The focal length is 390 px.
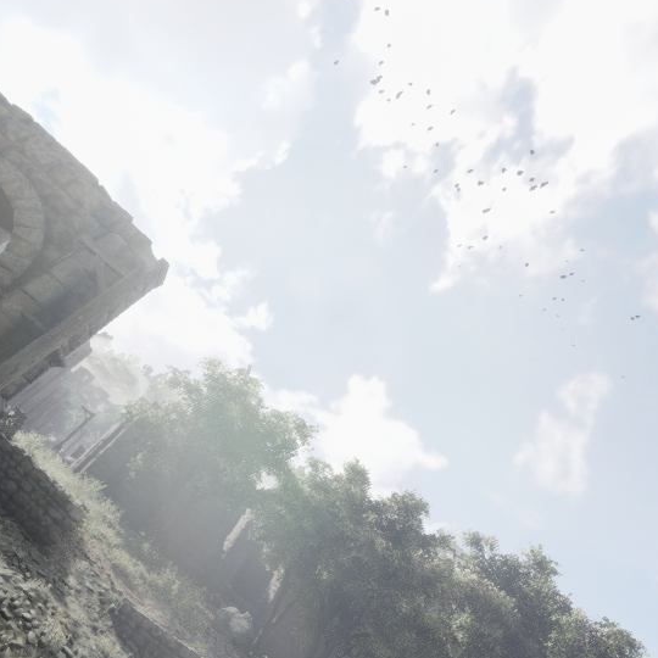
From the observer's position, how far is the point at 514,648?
19957mm

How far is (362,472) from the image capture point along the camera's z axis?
58.3 feet

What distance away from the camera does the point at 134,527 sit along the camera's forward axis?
23.5 metres

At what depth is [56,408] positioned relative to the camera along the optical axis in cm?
7052

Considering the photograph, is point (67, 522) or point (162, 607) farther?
point (162, 607)

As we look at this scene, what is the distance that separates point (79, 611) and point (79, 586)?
124 centimetres

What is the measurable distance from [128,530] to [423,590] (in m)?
14.6

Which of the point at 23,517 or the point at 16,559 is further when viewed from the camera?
the point at 23,517

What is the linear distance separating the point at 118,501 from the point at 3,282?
18503 mm

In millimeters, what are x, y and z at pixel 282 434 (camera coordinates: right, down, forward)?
(-2136, 4849, 18346)

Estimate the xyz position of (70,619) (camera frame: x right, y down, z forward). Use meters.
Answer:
(-4.49, 5.04, 7.16)

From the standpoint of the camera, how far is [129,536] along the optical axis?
1473 cm

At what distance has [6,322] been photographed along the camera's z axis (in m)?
8.92

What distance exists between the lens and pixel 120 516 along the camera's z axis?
18939 millimetres

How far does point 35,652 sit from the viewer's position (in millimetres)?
5920

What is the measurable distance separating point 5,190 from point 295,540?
15.3m

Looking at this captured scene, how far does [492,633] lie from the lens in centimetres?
1923

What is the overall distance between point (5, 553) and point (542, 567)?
1026 inches

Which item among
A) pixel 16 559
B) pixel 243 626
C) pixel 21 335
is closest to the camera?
pixel 16 559

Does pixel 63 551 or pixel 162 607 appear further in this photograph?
pixel 162 607

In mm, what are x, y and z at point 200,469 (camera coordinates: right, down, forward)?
(-5653, 6196, 17735)

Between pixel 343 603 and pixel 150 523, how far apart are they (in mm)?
13970

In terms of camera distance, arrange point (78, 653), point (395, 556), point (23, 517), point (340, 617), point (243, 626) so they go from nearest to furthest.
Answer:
point (78, 653) → point (23, 517) → point (395, 556) → point (340, 617) → point (243, 626)
